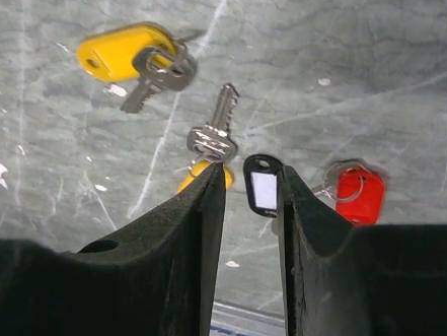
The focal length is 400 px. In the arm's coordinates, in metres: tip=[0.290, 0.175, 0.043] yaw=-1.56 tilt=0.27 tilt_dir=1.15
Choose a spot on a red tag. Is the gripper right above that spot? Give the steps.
Red tag: pixel (358, 195)
Going straight down, the gripper lands at: (278, 107)
Gap right in the image ≈ 0.042 m
Gap up in the image ≈ -0.043 m
Image right, in the arm's axes = (cos(yaw), sin(yaw)) = (cos(-1.56), sin(-1.56)) = (0.011, -1.000)
Image up, in the arm's axes = (-sin(yaw), cos(yaw)) = (1.000, 0.011)
Move = gap right * image right + gap up * image up = 0.042 * (0.011, -1.000) + (-0.043) * (1.000, 0.011) = (-0.043, -0.042) m
Target = tip + move = (0.290, 0.175) + (-0.043, -0.042) = (0.247, 0.133) m
Length of the move = sqrt((-0.043)^2 + (-0.042)^2) = 0.060 m
Lined up (within 0.02 m)? 0.060 >= 0.02, so no
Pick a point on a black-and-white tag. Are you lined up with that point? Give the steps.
Black-and-white tag: pixel (262, 185)
Going straight down, the gripper lands at: (278, 107)
Gap right in the image ≈ -0.007 m
Gap up in the image ≈ -0.052 m
Image right, in the arm's axes = (cos(yaw), sin(yaw)) = (cos(-1.56), sin(-1.56)) = (0.011, -1.000)
Image up, in the arm's axes = (-sin(yaw), cos(yaw)) = (1.000, 0.011)
Move = gap right * image right + gap up * image up = -0.007 * (0.011, -1.000) + (-0.052) * (1.000, 0.011) = (-0.052, 0.006) m
Target = tip + move = (0.290, 0.175) + (-0.052, 0.006) = (0.238, 0.181) m
Length of the move = sqrt((-0.052)^2 + 0.006^2) = 0.052 m
Lined up (within 0.02 m)? 0.052 >= 0.02, so no
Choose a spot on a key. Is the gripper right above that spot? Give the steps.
Key: pixel (175, 73)
Going straight down, the gripper lands at: (278, 107)
Gap right in the image ≈ -0.045 m
Gap up in the image ≈ 0.012 m
Image right, in the arm's axes = (cos(yaw), sin(yaw)) = (cos(-1.56), sin(-1.56)) = (0.011, -1.000)
Image up, in the arm's axes = (-sin(yaw), cos(yaw)) = (1.000, 0.011)
Move = gap right * image right + gap up * image up = -0.045 * (0.011, -1.000) + 0.012 * (1.000, 0.011) = (0.012, 0.045) m
Target = tip + move = (0.290, 0.175) + (0.012, 0.045) = (0.302, 0.220) m
Length of the move = sqrt(0.012^2 + 0.045^2) = 0.047 m
Lined up (within 0.02 m)? 0.047 >= 0.02, so no
